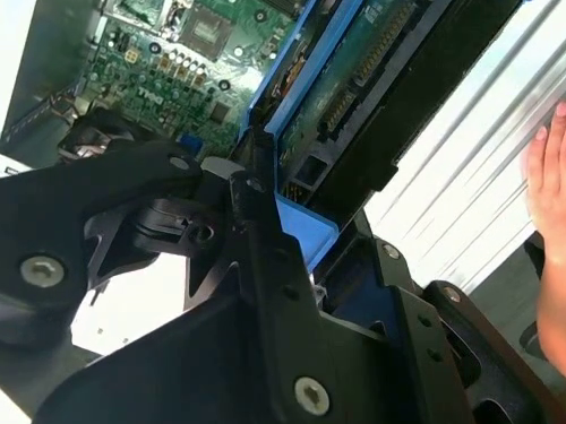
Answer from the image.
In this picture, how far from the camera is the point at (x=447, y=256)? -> 0.584 metres.
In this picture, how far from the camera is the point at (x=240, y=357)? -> 0.073 metres.
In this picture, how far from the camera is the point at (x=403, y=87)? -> 0.113 metres.
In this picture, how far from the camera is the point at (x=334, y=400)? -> 0.065 metres.
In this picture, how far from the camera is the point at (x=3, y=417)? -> 0.060 metres.
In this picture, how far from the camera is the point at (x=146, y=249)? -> 0.104 metres.
